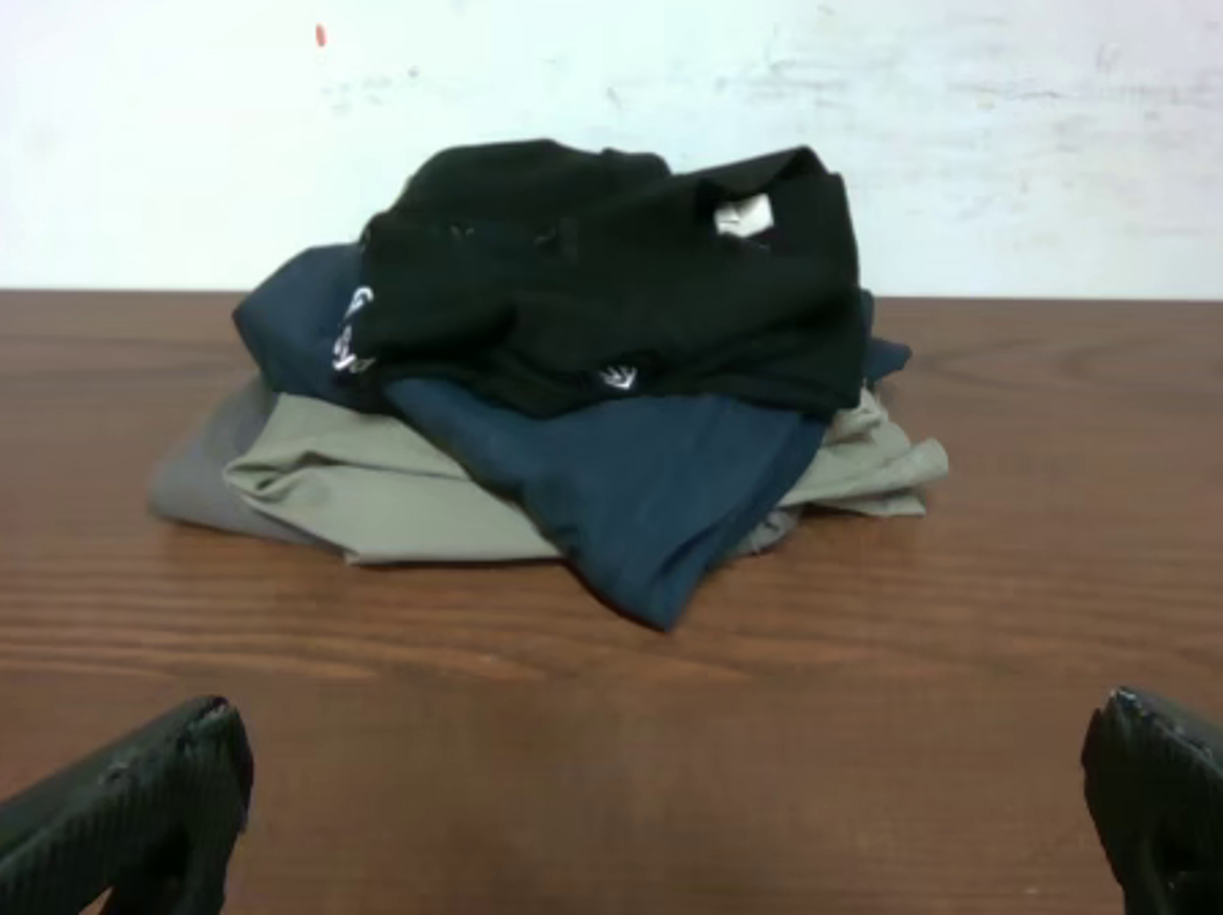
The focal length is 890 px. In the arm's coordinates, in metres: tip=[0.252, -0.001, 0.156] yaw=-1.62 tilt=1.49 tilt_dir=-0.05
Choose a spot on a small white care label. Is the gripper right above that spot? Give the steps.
Small white care label: at (739, 219)
Going straight down, the gripper lands: below the picture
Gap right in the picture ≈ 0.035 m
Gap up in the picture ≈ 0.348 m
Picture right, in the arm's axes = (cos(yaw), sin(yaw)) = (cos(-1.62), sin(-1.62)) = (-0.049, -0.999)
Picture up, in the arm's axes = (-sin(yaw), cos(yaw)) = (0.999, -0.049)
Move = gap right × picture right + gap up × picture up = 0.035 × (-0.049, -0.999) + 0.348 × (0.999, -0.049) = (0.346, -0.052) m
Target = tip + move = (0.252, -0.001) + (0.346, -0.052) = (0.598, -0.053) m
Distance to move = √(0.346² + (-0.052)²) = 0.350 m
Lined up (within 0.02 m)? 0.350 ≥ 0.02, so no
